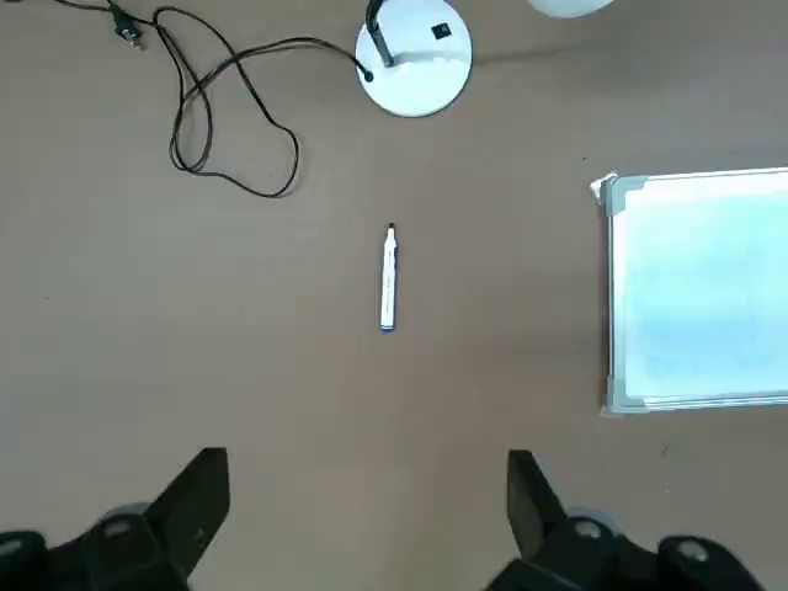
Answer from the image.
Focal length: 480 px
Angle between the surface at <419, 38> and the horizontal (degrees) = 4
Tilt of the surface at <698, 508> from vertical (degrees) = 90
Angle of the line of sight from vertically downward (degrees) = 6
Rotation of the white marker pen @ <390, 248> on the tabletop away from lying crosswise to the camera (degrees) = 88
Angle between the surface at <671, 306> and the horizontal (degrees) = 1
